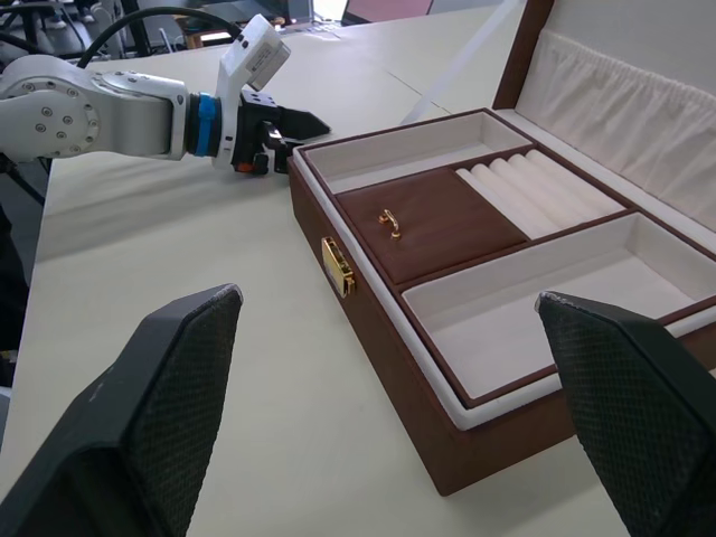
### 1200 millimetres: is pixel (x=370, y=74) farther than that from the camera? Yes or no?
No.

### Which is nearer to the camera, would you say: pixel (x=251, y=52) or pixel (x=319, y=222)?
Pixel (x=319, y=222).

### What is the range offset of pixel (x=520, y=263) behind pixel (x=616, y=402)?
141 millimetres.

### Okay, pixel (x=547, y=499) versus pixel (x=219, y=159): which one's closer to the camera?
Pixel (x=547, y=499).

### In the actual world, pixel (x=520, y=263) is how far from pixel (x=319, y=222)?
116 millimetres.

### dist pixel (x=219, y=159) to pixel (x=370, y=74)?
294 millimetres.

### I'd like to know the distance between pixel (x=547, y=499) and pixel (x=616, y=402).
135 millimetres.

